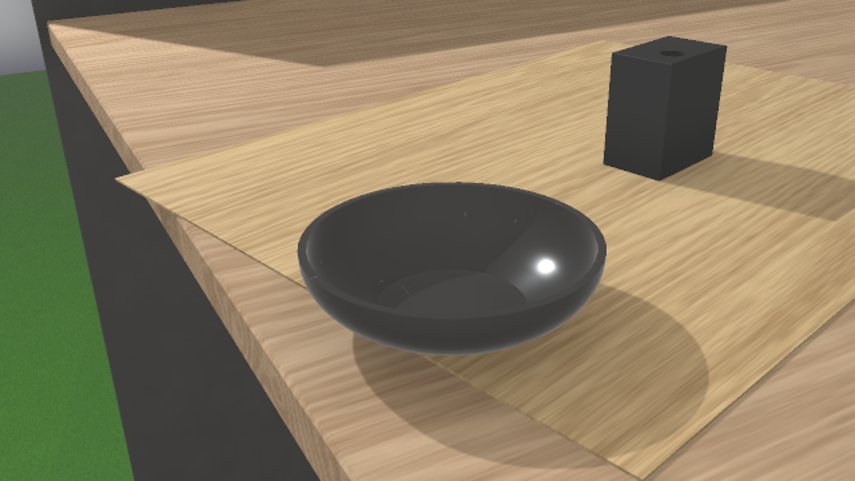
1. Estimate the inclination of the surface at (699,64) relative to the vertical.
0°.
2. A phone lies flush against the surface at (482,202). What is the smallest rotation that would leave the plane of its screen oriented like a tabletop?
75°.
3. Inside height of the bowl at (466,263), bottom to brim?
32 mm.
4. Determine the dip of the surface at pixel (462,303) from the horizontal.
0°.
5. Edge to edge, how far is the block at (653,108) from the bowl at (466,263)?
129 mm.
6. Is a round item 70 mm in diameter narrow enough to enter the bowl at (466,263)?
Yes.
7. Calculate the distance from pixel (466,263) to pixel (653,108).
166 mm.
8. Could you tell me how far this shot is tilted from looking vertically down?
64°.
